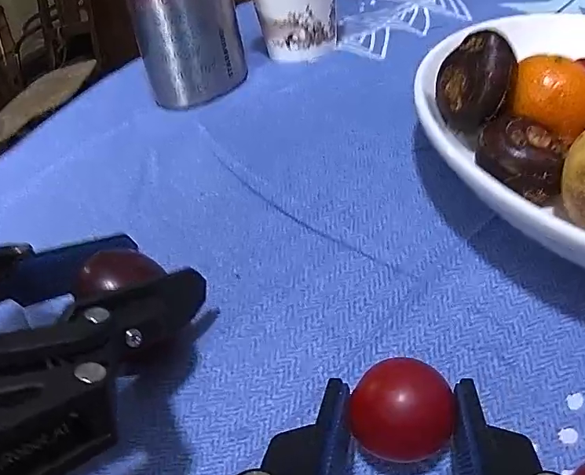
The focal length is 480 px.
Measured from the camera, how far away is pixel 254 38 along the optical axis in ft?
1.311

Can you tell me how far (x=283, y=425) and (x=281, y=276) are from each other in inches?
2.48

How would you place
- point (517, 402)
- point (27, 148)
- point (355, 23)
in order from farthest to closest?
point (355, 23) > point (27, 148) > point (517, 402)

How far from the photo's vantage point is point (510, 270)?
0.537ft

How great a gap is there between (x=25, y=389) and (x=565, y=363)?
15.1cm

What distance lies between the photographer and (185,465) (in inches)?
5.47

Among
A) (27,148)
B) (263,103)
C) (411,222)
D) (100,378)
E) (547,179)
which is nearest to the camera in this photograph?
(100,378)

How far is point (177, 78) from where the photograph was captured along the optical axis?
31.0cm

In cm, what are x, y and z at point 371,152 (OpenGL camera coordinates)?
(3.8, 4.2, -23.6)

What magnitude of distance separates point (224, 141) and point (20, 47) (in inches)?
85.46

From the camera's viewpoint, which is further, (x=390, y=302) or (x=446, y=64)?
(x=446, y=64)

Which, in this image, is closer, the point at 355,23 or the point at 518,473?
the point at 518,473

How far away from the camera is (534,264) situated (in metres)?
0.163

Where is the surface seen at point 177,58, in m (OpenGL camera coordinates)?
(-0.081, 0.117, -0.300)

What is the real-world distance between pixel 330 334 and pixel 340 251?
0.128 feet

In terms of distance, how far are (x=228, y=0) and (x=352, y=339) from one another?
0.809 feet

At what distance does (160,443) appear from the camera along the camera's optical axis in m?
0.147

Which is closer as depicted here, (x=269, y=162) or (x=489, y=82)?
(x=489, y=82)

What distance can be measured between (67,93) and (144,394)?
1.620 meters

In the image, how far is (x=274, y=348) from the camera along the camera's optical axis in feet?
0.538

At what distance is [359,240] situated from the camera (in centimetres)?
19.2

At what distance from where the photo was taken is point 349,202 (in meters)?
0.211

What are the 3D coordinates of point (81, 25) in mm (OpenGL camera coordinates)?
(-833, 787, -1580)
